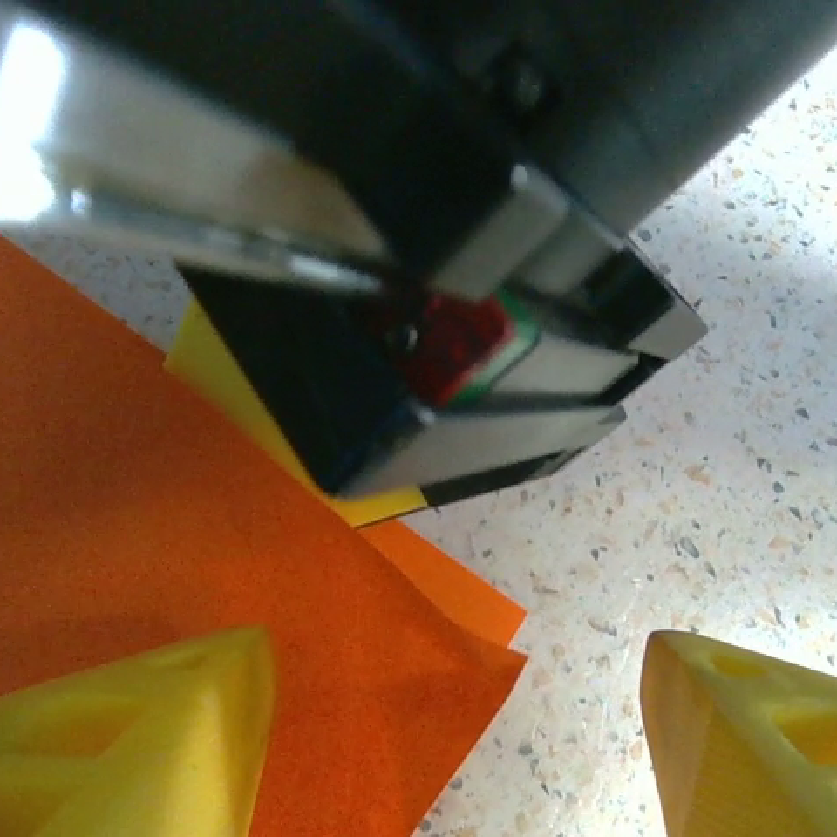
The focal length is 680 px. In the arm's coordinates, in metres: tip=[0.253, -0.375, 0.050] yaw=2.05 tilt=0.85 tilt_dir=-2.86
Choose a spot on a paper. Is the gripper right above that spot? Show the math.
Paper: pixel (86, 522)
Where the gripper would land: (427, 667)
Gap right in the image ≈ -0.059 m
Gap up in the image ≈ 0.023 m
Image right, in the arm's axes = (cos(yaw), sin(yaw)) = (cos(2.05), sin(2.05)) = (-0.461, 0.887)
Image up, in the arm's axes = (-sin(yaw), cos(yaw)) = (-0.887, -0.461)
Move = gap right × image right + gap up × image up = -0.059 × (-0.461, 0.887) + 0.023 × (-0.887, -0.461) = (0.007, -0.063) m
New position = tip + move = (0.253, -0.375) + (0.007, -0.063) = (0.260, -0.438) m
Distance to move = √(0.007² + (-0.063)²) = 0.063 m
Lined up (within 0.02 m)? 0.063 ≥ 0.02, so no
